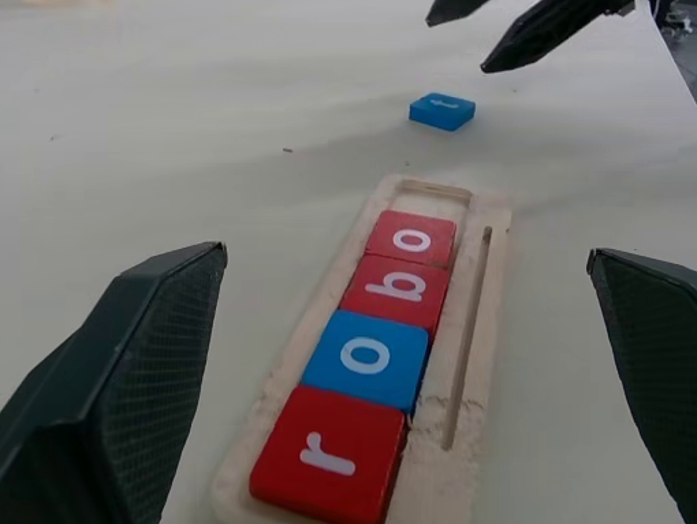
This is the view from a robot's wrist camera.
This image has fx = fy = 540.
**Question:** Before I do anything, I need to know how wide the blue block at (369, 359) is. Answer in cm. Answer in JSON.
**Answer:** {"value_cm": 3}

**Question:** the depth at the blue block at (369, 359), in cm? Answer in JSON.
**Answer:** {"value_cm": 14}

